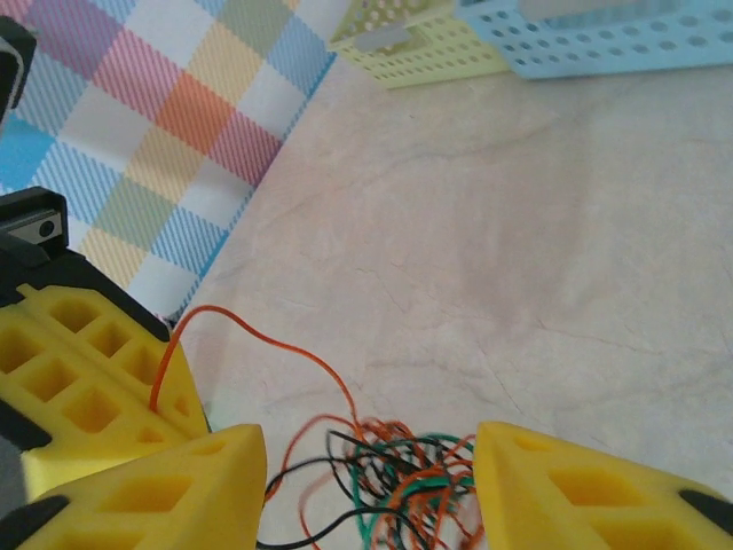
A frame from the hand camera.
Tell me the sideways distance I'd have to cover to line up with the green basket located at (408, 42). No need to be exact. Reply in plain English.
Close to 4 cm right.
how far forward along the gripper's axis is the green basket located at (408, 42) relative to the finger tips
No need to be exact. Reply in plain English.
38 cm forward.
The green basket located at (408, 42) relative to the end effector axis, up/down, as seen from the wrist camera? No need to be exact. Reply in plain English.
That's 8 cm up, gripper frame.
